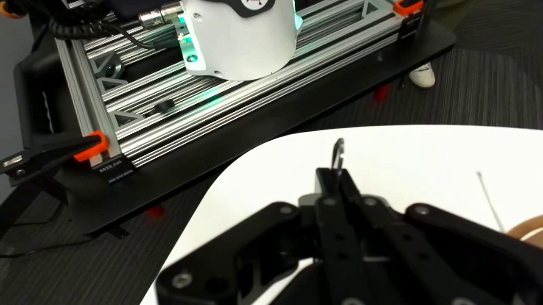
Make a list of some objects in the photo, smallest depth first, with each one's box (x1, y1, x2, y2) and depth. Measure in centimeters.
1. orange clamp: [74, 131, 109, 162]; 36.5 cm
2. white shoe: [409, 63, 436, 89]; 129.9 cm

